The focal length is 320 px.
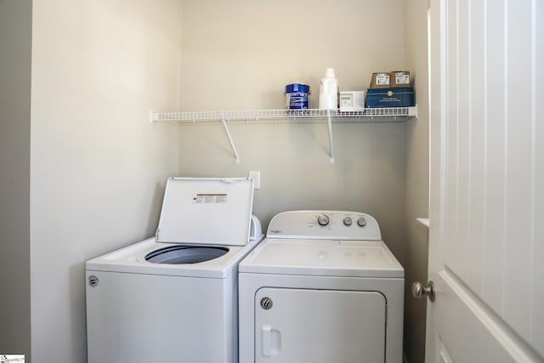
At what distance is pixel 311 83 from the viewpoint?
2.27 meters

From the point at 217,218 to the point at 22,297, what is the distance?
100cm

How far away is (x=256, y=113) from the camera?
2264 millimetres

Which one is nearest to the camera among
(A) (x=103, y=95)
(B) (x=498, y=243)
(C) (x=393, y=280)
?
(B) (x=498, y=243)

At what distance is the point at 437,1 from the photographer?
1.02m

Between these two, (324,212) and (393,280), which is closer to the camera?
(393,280)

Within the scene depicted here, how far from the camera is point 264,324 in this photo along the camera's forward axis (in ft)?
4.79

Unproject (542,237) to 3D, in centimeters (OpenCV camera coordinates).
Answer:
(42, 9, 50)

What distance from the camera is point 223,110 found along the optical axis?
2.39 m

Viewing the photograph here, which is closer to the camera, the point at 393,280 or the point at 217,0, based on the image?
the point at 393,280

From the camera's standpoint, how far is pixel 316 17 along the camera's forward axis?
89.4 inches

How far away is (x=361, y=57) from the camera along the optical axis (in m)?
2.21

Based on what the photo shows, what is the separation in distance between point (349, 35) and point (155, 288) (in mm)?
2004

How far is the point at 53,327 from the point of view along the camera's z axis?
1.41 meters

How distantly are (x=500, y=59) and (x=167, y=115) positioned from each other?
77.0 inches

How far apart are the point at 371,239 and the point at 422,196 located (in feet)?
1.44

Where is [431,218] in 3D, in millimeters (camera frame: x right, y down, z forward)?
(540, 127, 1083)

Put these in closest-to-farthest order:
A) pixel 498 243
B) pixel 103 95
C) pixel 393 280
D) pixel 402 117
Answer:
pixel 498 243
pixel 393 280
pixel 103 95
pixel 402 117

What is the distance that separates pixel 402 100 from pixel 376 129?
334mm

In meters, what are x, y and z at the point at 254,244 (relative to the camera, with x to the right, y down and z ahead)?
(-0.11, 0.38, 1.94)

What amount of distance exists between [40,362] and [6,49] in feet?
4.31

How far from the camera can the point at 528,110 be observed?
54 centimetres

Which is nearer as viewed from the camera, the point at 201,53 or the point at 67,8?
the point at 67,8
